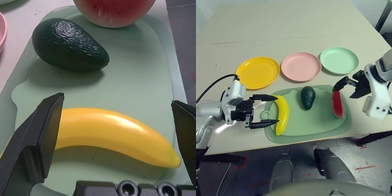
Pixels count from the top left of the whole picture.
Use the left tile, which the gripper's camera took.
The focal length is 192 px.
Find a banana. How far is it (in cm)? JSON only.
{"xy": [112, 134], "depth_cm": 16.5}
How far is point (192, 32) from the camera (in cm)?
153.1
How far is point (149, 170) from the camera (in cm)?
17.8
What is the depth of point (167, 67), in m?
0.27
